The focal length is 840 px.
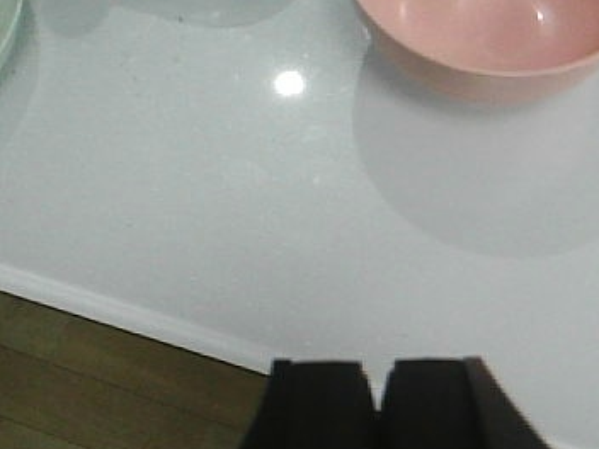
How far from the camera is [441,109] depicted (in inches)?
14.97

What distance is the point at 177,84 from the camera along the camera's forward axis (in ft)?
1.276

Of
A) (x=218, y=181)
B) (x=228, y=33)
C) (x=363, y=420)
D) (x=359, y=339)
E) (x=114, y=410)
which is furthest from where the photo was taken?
(x=114, y=410)

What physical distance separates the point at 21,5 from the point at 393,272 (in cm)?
20.3

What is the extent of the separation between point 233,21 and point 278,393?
326mm

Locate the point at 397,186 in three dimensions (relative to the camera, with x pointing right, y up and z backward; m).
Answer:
(0.043, 0.017, -0.364)

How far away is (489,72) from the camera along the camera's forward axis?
12.32 inches

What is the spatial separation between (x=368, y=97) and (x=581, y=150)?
0.326 feet

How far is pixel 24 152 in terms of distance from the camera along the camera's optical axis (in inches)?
14.75

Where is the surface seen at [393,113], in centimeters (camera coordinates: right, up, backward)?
(4.3, 5.1, -38.0)

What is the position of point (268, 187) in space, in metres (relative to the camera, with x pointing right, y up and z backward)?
(-0.014, 0.016, -0.365)

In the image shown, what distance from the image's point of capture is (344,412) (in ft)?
0.319

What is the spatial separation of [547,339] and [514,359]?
0.016 meters

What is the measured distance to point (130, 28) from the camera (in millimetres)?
403

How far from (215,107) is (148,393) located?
0.833 metres

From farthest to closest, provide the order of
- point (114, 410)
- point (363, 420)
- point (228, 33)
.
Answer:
point (114, 410)
point (228, 33)
point (363, 420)

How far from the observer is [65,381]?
1.165m

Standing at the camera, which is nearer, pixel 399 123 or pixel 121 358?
pixel 399 123

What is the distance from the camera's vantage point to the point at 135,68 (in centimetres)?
39.3

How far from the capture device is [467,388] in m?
0.103

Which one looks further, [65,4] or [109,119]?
[65,4]

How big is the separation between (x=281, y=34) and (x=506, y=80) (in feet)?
0.417

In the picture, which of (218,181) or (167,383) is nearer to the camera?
(218,181)
